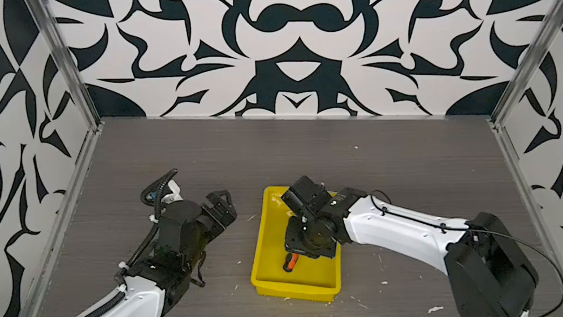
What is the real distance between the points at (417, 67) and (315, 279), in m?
0.632
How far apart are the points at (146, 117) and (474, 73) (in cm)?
94.5
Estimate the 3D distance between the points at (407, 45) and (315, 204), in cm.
58.9
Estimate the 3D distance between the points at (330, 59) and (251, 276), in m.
0.605
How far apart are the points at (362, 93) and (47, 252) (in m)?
0.917
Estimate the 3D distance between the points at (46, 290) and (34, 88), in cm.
45.6
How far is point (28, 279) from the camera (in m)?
0.964
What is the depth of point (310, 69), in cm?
115.9
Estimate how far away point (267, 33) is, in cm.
106.8
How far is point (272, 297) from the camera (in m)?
0.900
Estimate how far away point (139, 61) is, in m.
1.139
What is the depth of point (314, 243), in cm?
78.8
